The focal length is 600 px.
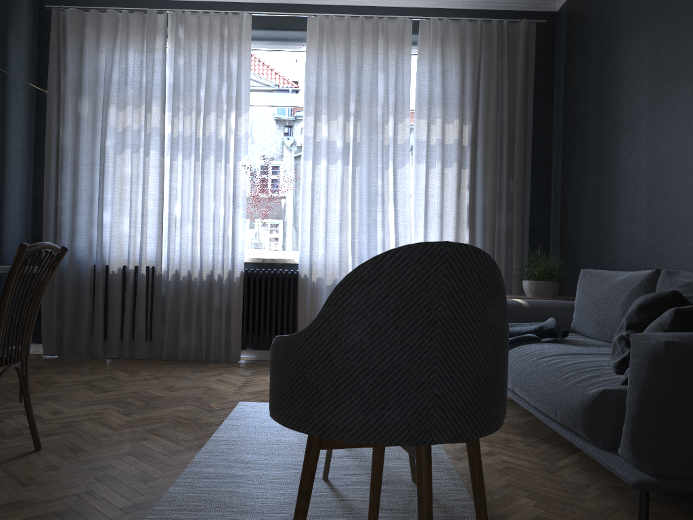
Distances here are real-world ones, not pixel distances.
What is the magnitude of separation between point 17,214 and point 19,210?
5cm

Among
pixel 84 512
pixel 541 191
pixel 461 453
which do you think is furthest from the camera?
pixel 541 191

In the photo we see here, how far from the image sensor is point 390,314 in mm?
1311

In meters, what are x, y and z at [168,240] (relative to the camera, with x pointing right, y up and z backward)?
(-1.41, 0.23, -4.73)

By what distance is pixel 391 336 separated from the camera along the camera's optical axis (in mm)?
1317

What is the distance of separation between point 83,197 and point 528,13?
3925 mm

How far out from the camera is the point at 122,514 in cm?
178

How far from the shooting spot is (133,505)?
1.85 meters

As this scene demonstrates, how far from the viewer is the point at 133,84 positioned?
4786mm

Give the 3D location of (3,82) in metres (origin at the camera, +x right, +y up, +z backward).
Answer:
(-2.58, 1.41, -4.51)

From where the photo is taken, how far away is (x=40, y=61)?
4.95 metres

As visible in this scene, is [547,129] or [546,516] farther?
[547,129]

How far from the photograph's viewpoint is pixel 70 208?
4.76 metres

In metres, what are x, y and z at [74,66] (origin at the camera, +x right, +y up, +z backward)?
(-2.16, 1.62, -4.77)

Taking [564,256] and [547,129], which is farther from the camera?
[547,129]

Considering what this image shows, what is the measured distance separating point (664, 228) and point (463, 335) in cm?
237

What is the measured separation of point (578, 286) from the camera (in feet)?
11.2

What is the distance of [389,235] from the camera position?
15.5ft

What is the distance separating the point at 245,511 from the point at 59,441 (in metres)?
1.11

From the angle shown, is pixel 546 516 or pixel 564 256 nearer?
pixel 546 516

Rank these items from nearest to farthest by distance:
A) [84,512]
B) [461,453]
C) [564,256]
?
[84,512] → [461,453] → [564,256]

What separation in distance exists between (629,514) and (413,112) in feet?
12.9

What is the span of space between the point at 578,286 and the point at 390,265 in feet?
8.03
